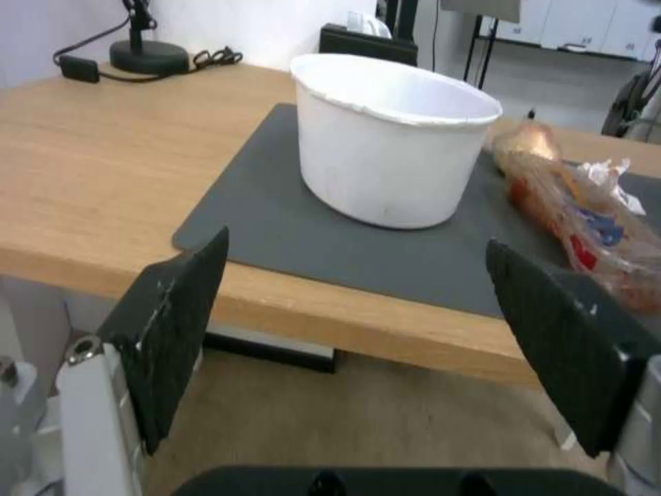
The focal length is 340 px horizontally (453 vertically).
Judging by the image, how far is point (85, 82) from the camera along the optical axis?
541 mm

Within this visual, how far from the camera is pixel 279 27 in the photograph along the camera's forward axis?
776 millimetres

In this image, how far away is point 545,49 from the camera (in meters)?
2.500

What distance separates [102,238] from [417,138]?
10.79 inches

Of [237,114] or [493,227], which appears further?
[237,114]

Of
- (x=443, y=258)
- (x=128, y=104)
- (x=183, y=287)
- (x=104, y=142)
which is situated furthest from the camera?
(x=128, y=104)

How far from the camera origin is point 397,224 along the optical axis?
1.102 ft

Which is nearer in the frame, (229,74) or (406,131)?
(406,131)

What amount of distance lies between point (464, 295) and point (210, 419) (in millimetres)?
958

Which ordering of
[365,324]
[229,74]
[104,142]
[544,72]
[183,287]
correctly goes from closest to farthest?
[183,287]
[365,324]
[104,142]
[229,74]
[544,72]

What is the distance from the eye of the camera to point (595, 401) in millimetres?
78

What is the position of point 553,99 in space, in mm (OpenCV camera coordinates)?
(1867, -934, 2721)

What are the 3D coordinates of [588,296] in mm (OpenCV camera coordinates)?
(68, 9, 86)

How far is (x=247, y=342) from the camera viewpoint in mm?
1201

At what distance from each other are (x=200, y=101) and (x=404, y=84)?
33.0 centimetres

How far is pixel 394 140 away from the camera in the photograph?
0.284 m

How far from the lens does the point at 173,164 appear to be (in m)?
0.388

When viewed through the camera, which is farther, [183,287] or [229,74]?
[229,74]

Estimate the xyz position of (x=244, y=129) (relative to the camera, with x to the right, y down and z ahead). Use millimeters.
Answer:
(-121, -132, 488)

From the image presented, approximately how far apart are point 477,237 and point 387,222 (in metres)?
0.101

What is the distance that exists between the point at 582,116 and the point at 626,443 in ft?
11.460

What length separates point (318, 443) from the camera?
102.0 centimetres

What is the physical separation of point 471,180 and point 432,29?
2596mm
